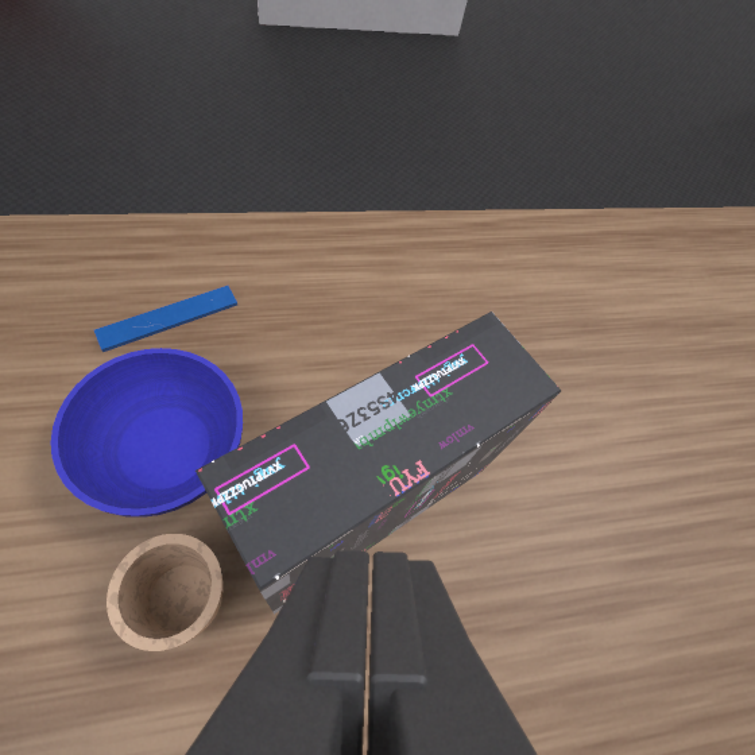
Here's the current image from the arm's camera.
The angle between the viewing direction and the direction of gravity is 29 deg.
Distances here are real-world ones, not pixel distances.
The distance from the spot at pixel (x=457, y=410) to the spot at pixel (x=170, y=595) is 16.6 cm.
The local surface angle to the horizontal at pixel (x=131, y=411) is 40 deg.
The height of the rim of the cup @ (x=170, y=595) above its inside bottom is 3.4 cm.
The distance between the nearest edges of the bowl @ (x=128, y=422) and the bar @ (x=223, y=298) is 3.8 cm.
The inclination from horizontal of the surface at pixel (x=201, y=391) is 55 deg.
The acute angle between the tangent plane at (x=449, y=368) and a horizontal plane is 0 deg.
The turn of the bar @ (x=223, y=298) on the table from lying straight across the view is 30 deg.
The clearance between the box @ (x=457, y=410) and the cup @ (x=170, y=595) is 1.0 cm.
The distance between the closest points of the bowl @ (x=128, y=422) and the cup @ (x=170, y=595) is 1.1 cm.
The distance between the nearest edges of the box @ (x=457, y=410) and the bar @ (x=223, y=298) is 12.8 cm.
